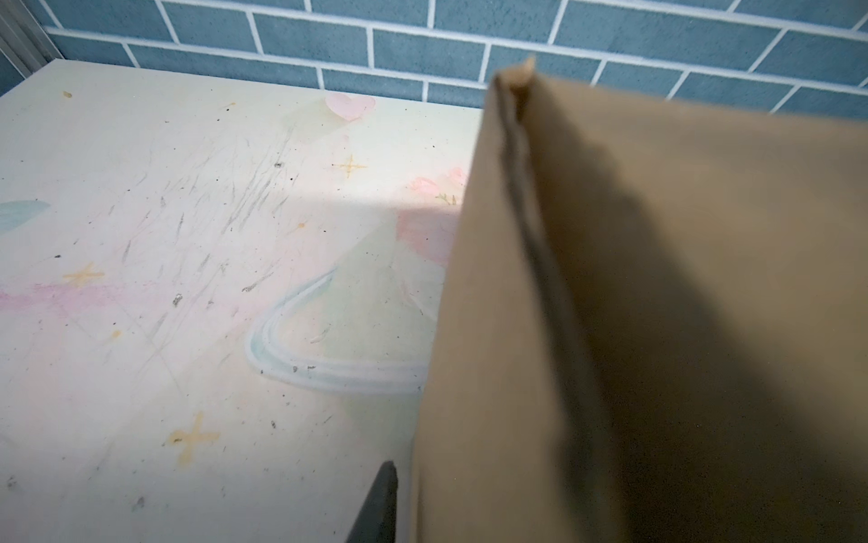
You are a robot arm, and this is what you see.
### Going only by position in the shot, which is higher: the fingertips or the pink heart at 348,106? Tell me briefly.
The pink heart at 348,106 is higher in the shot.

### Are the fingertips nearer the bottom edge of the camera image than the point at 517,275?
Yes.

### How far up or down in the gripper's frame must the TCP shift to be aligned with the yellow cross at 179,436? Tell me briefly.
You'd move 4.4 cm down.

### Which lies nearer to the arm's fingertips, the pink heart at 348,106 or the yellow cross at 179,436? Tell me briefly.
My pick is the yellow cross.

